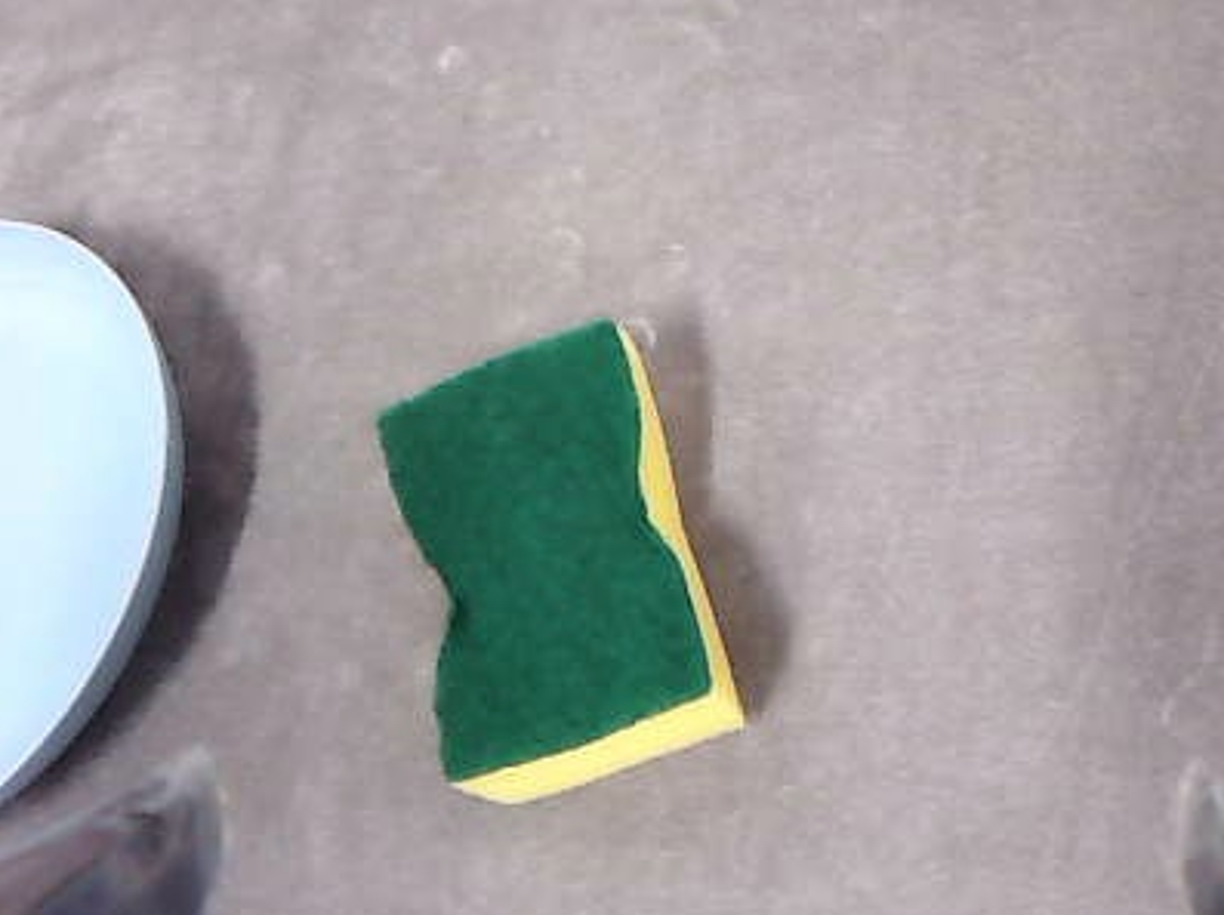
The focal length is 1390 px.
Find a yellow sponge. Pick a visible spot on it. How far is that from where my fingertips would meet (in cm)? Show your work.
Where the fingertips would meet: at (707, 803), depth ≈ 13.4 cm
Yellow sponge: at (568, 562), depth ≈ 31.8 cm
Ahead = object depth − fingertip depth = 31.8 − 13.4 = 18.4 cm
Right of the fingertips ≈ -3.2 cm
Down from the fingertips ≈ -2.0 cm
Straight-line distance = √(ahead² + right² + down²) = √(18.4² + (-3.2)² + (-2.0)²) = 18.8 cm
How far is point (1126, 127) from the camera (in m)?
0.337
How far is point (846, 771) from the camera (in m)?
0.313
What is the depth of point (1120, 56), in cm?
34.4
